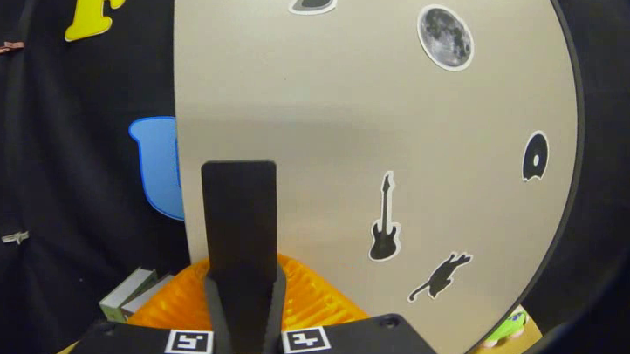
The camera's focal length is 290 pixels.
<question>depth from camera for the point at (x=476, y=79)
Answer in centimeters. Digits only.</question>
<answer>17.4</answer>
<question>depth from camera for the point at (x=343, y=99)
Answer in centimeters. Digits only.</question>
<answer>15.5</answer>
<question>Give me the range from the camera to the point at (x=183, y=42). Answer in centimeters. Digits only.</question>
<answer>13.3</answer>
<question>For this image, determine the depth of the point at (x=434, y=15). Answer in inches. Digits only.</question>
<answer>6.3</answer>
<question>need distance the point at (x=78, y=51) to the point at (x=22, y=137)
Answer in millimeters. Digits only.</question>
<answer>294</answer>
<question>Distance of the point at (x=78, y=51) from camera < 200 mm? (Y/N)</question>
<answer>N.</answer>
